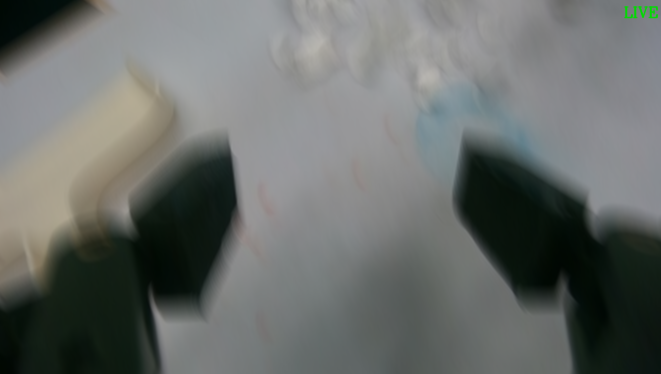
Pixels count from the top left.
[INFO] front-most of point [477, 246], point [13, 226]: point [477, 246]
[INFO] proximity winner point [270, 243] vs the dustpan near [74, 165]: point [270, 243]
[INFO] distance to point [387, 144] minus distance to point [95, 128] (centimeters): -6.9
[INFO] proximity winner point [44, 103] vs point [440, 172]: point [440, 172]
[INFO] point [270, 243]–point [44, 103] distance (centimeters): 25.7
